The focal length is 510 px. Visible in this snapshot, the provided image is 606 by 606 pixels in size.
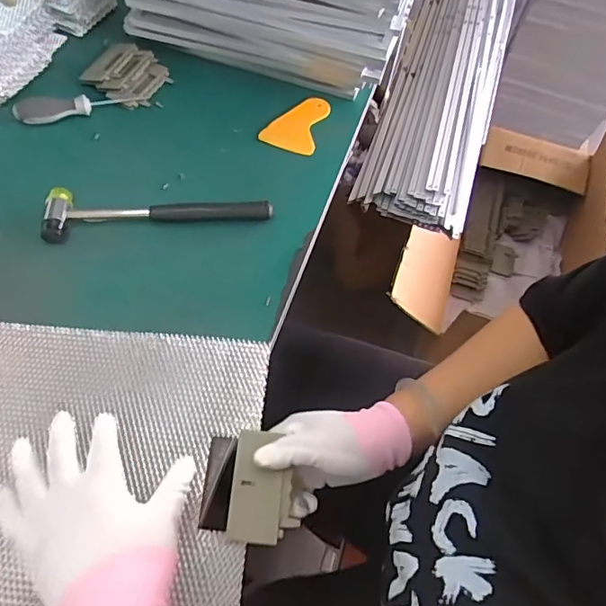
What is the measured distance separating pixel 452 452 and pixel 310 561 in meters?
0.844

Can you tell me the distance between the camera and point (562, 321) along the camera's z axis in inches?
16.33

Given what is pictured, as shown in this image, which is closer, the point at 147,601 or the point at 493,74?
the point at 147,601

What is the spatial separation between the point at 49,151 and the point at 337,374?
457mm

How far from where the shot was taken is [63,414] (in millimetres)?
414

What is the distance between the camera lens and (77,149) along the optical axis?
1.948 feet

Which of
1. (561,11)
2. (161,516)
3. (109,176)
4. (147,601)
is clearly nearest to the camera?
(147,601)

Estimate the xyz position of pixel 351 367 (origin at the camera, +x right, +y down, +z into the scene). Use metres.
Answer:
(0.066, 0.088, 0.698)

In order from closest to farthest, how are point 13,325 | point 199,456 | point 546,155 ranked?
point 199,456 → point 13,325 → point 546,155

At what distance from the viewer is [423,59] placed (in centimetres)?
93.7

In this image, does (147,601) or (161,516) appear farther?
(161,516)

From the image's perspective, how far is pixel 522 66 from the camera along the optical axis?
1.433 m

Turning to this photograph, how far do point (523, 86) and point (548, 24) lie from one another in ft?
0.601

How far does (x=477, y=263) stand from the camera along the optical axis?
3.619 ft

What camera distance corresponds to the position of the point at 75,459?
380 mm

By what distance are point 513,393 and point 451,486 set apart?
67 mm

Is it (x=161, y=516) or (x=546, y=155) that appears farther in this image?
(x=546, y=155)

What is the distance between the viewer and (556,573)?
24.6 cm

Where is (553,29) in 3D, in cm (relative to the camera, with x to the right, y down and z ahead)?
(66.3, -72.5, 132.4)

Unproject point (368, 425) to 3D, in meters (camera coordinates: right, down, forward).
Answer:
(0.057, 0.107, 0.448)

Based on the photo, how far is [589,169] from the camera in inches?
43.17

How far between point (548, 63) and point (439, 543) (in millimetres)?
1497

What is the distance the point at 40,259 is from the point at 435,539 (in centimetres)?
46.4
